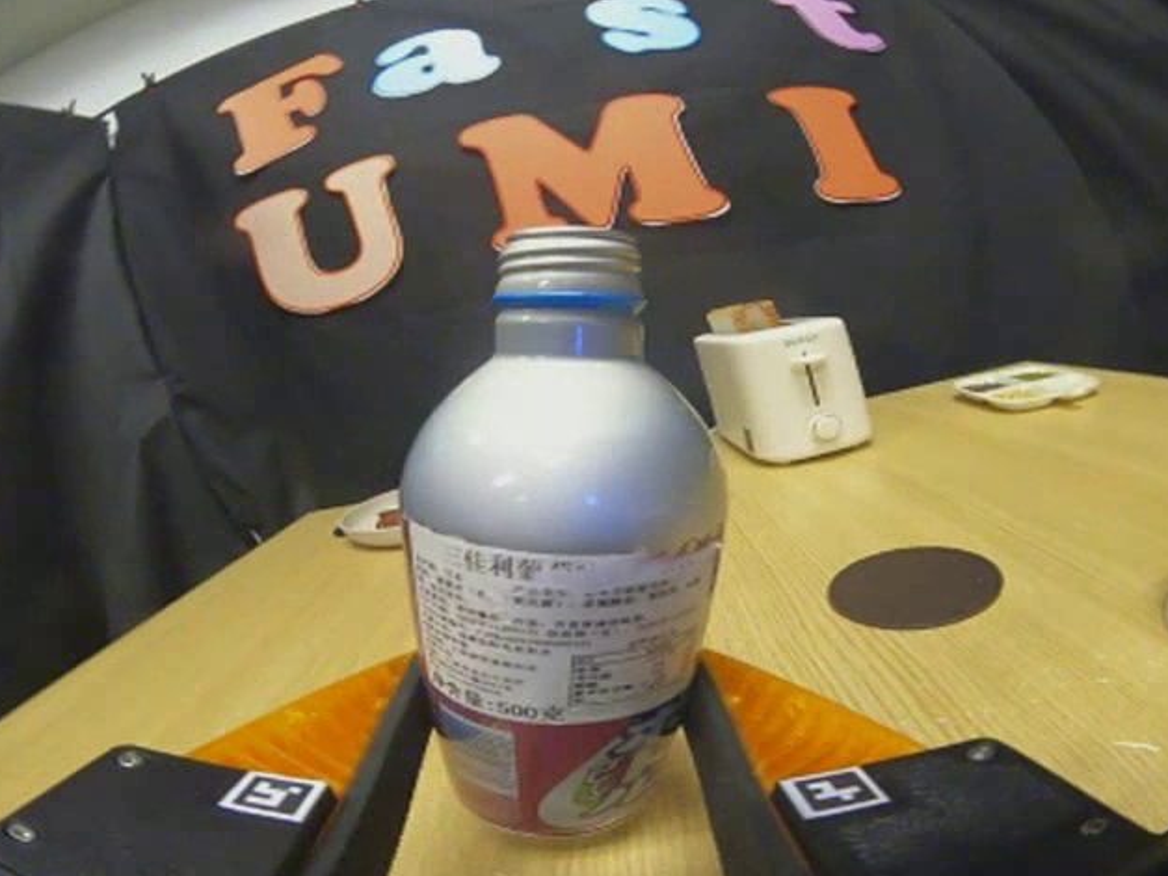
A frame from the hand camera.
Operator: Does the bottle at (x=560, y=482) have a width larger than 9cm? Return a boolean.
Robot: False
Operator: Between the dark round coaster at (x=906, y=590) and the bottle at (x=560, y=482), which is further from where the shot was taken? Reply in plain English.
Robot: The dark round coaster, by depth.
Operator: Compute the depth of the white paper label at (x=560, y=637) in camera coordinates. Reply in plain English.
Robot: Looks like 10.1cm.
